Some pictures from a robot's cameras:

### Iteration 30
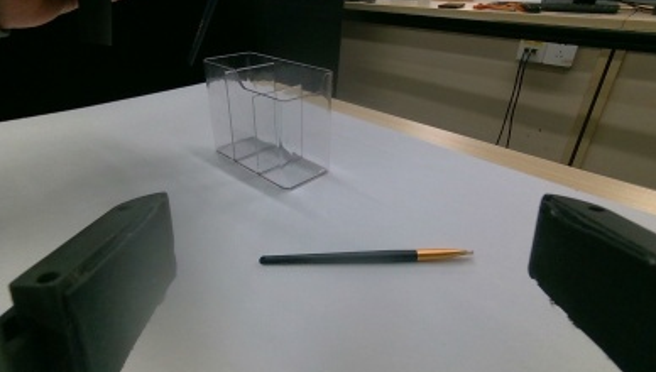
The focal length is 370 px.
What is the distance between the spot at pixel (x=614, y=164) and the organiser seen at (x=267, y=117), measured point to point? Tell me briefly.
About 57 in apart.
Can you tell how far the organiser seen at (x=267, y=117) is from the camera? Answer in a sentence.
That's 12 in.
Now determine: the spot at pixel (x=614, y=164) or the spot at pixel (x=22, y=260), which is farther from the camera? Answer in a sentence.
The spot at pixel (x=614, y=164) sits farther back.
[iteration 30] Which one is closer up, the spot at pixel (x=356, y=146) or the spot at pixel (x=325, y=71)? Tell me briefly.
Going with the spot at pixel (x=325, y=71).
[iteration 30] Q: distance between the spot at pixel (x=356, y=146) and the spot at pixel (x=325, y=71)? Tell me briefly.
Estimated: 5 in.

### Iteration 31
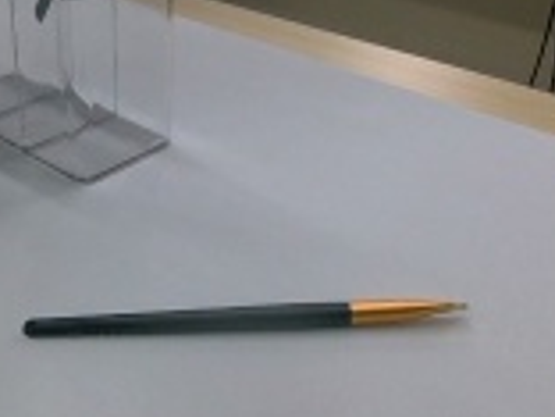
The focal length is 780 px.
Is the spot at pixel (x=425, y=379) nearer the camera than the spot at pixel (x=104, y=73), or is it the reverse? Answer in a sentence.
The spot at pixel (x=425, y=379) is closer.
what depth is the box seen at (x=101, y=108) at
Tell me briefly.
13 in.
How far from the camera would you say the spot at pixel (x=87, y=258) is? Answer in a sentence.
I'd estimate 11 in.

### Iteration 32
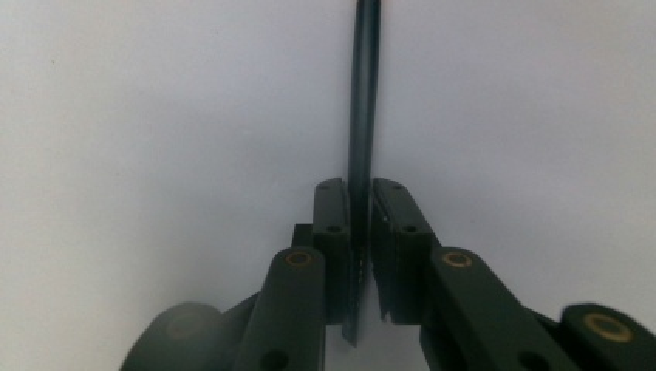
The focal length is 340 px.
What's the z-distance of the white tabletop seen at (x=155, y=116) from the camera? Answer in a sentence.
The white tabletop seen at (x=155, y=116) sits about 4 in away.
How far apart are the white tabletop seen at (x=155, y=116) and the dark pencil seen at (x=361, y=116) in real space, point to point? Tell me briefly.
Roughly 3 in in a straight line.
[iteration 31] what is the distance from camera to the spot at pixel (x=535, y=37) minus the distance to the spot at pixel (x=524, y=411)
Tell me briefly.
Roughly 50 in farther from the camera.

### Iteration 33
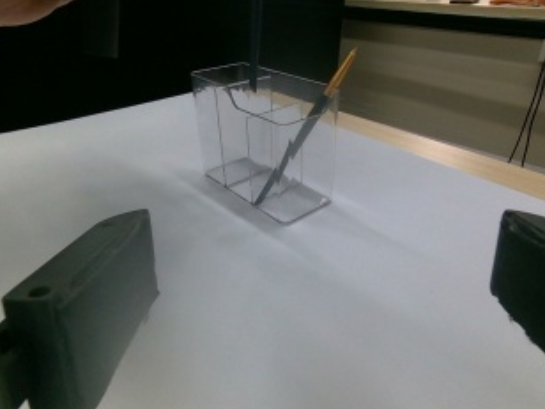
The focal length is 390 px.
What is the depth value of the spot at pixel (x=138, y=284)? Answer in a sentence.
That's 3 in.
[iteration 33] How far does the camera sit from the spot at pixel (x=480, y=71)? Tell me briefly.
Close to 52 in.
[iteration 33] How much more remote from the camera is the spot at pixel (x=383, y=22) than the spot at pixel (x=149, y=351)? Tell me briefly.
Estimated 48 in.
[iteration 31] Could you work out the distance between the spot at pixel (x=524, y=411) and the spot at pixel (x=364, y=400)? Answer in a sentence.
That's roughly 2 in.
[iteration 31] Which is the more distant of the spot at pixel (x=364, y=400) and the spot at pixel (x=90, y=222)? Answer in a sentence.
It would be the spot at pixel (x=90, y=222).
